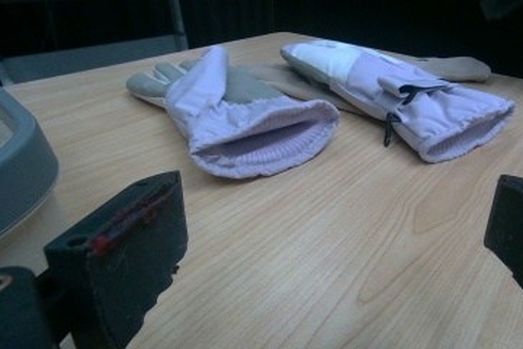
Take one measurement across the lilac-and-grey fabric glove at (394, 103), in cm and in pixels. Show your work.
Real size ≈ 21.6 cm
Opposite edges: (290, 65), (489, 138)
Apparent size = √((489 - 290)² + (138 - 65)²) = 212 px
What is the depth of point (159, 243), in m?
0.075
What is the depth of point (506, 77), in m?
0.426
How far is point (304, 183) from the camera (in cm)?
22.2
